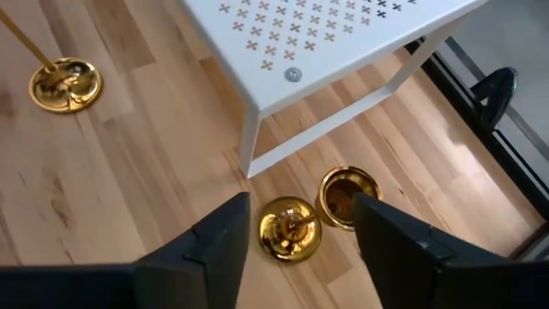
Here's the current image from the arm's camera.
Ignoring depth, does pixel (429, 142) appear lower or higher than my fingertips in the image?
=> Higher
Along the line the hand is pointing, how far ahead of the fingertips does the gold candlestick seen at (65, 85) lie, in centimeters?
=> Roughly 19.7 centimeters
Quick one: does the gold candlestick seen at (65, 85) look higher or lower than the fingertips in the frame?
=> Higher
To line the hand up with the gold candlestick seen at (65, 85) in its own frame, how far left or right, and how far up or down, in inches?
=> Left: 9.2 inches, up: 0.9 inches
